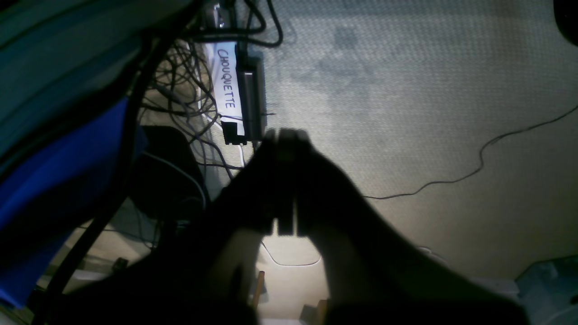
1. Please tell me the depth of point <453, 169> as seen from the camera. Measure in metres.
0.721 metres
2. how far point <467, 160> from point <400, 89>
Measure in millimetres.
321 millimetres
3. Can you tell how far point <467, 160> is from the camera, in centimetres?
70.0 centimetres
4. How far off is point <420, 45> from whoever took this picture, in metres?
0.517 metres
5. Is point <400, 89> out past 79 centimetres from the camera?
No
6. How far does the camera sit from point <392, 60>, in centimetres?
54.0 centimetres
